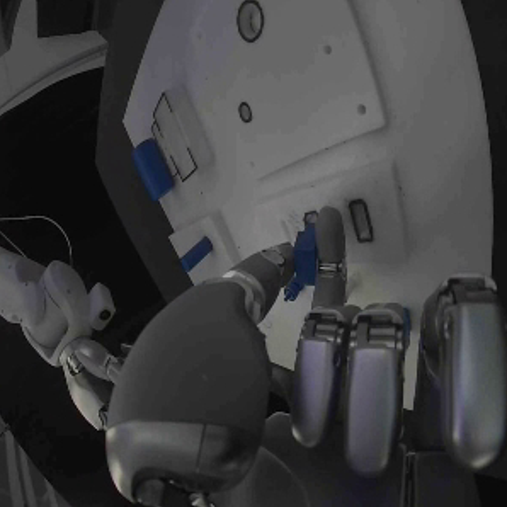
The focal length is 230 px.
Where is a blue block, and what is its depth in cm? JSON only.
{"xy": [152, 167], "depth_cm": 23.1}
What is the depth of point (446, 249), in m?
0.114
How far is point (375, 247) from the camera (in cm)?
13.7
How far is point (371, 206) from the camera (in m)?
0.125
